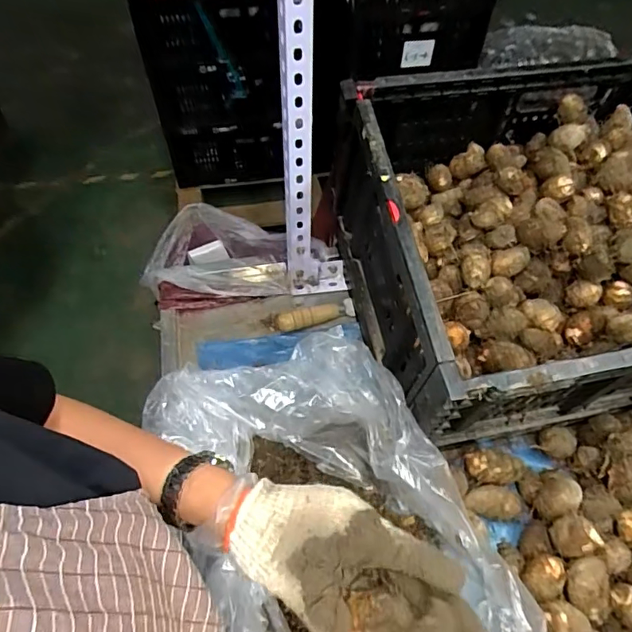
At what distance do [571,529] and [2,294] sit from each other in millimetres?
1930

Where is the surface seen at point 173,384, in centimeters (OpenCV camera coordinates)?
(-15.5, 7.5, 54.7)

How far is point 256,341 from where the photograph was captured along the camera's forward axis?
0.704m

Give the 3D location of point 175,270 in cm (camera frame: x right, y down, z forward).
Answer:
(-21.0, -6.9, 75.2)

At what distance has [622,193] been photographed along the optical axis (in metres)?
0.623

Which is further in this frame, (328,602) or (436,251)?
(436,251)

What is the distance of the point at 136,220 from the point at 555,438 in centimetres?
181.9

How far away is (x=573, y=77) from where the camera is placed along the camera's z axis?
2.118 ft

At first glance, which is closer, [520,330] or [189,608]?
[189,608]

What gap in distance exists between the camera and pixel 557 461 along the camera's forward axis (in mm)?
607

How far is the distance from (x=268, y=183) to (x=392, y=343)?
1.747 m

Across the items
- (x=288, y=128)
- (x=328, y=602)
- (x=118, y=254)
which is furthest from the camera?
(x=118, y=254)

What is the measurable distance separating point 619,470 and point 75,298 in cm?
181.5

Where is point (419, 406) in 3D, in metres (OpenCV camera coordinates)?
(0.101, 0.089, 0.493)

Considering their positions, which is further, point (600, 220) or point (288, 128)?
point (600, 220)

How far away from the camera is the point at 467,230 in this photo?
2.163 ft

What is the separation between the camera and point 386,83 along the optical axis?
1.989ft

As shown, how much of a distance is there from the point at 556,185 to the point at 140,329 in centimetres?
150.1

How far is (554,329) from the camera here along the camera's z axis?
2.044ft

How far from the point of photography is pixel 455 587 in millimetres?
332

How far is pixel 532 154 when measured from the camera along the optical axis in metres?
0.682

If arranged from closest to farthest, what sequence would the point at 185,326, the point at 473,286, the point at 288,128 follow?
the point at 288,128 < the point at 473,286 < the point at 185,326

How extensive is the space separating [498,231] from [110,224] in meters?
1.761
